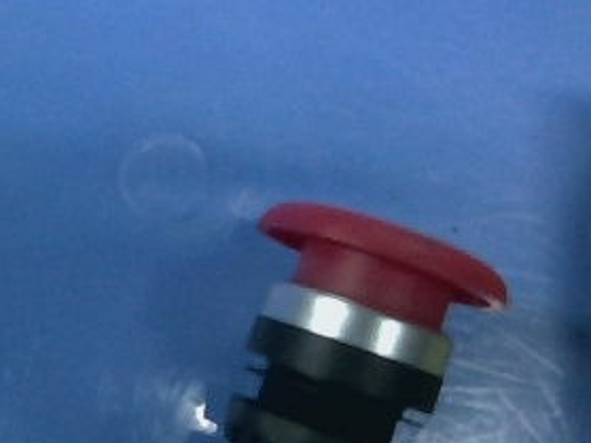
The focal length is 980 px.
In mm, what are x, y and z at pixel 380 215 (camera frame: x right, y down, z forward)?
(15, -1, 181)

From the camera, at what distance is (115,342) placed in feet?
0.563

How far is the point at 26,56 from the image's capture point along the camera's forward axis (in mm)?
176

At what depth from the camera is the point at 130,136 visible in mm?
177

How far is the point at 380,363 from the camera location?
0.138 metres

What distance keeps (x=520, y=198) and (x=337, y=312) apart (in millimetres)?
60

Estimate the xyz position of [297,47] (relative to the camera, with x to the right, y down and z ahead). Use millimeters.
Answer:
(0, -31, 183)

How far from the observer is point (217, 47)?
0.181 metres

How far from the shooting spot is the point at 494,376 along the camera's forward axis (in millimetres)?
178

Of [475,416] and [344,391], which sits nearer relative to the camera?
[344,391]

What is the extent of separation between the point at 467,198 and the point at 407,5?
3.7 cm

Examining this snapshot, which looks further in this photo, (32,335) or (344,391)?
(32,335)

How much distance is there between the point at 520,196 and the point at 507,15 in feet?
0.108

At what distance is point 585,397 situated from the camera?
180 mm

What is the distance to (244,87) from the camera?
0.181 metres

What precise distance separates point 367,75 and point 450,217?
0.030 metres

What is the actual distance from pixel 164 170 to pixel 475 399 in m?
0.069

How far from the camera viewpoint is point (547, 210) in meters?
0.185

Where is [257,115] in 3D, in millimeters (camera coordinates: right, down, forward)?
(-7, -19, 181)

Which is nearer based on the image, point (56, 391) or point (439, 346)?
point (439, 346)

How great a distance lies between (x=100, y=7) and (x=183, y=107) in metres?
0.023
